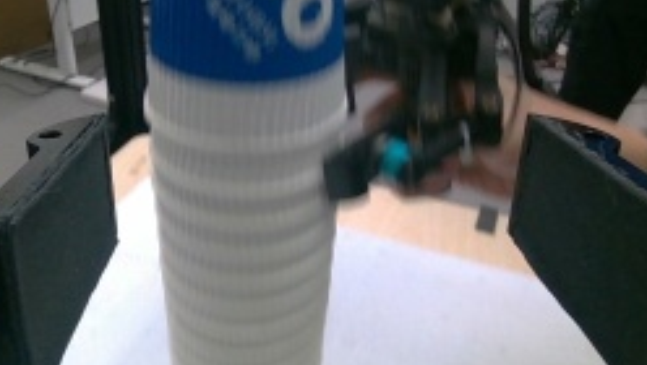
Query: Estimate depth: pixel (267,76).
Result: 191 millimeters
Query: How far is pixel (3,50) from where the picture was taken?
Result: 2368 millimeters
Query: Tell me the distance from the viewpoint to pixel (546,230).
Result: 98 millimeters
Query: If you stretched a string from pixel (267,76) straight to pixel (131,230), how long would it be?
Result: 433 millimeters
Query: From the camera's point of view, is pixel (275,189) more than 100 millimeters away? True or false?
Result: true
